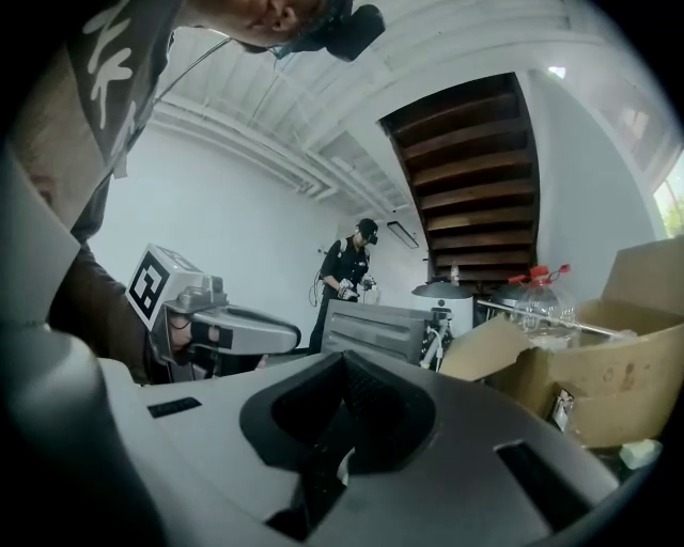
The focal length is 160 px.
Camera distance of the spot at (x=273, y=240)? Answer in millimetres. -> 1898 mm
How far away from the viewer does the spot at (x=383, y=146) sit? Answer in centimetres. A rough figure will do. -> 135 cm
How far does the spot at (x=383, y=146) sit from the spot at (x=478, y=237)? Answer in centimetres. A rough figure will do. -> 143 cm
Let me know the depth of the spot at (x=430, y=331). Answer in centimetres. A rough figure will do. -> 52 cm
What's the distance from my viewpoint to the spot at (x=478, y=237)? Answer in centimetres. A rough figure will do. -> 149 cm
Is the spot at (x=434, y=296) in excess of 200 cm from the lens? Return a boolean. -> false
